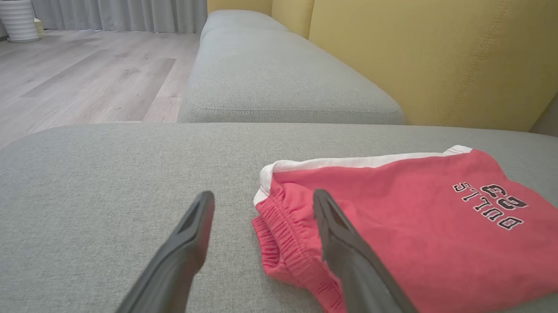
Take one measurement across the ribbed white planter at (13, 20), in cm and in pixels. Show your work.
Real size ~ 28.5 cm
Endpoints: (3, 23), (33, 15)
Apparent size = sqrt((33 - 3)**2 + (23 - 15)**2) = 31 px
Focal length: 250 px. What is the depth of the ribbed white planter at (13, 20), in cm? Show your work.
Depth = focal length * real size / apparent size = 250 * 28.5 / 31 = 229.8 cm
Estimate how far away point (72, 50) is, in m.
2.176
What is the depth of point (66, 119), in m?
1.128
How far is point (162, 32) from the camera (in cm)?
314.7
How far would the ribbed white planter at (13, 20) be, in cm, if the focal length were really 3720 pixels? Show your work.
Depth = focal length * real size / apparent size = 3720 * 28.5 / 31 = 3420.0 cm
